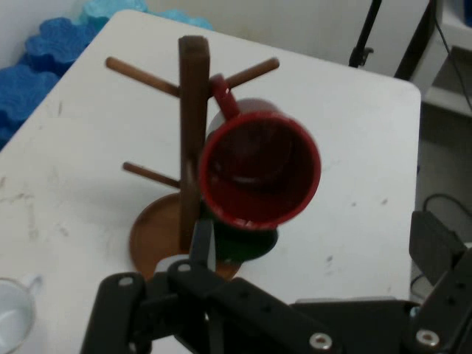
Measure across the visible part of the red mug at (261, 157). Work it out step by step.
Actual span ≈ 9.8 cm
Edge pixels: (252, 230), (267, 110)
Apparent span = sqrt((267 - 252)^2 + (230 - 110)^2) = 121 px
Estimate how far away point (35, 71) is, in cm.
78.7
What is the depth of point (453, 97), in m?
1.354
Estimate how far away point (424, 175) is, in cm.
137.7
